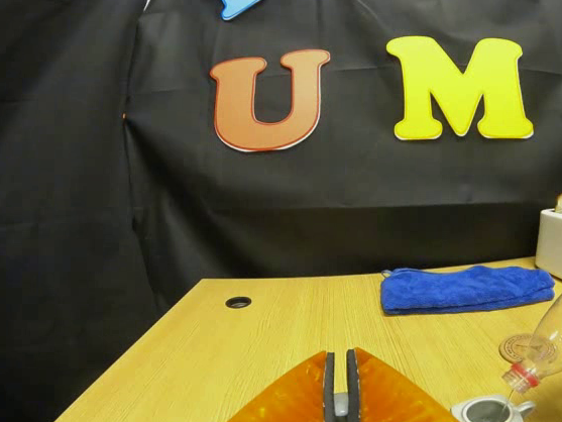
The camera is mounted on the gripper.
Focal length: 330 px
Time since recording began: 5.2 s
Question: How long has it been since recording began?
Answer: It has been 5.2 seconds since recording began.

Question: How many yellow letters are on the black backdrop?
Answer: There is one yellow letter.

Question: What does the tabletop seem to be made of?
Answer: Light-coloured wood

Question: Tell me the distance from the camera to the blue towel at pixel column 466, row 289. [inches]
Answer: 18.9 in

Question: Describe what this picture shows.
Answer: A gripper reaches over a pale wooden table with a folded blue cloth and a clear bottle on it, in front of a black backdrop with colourful letters.

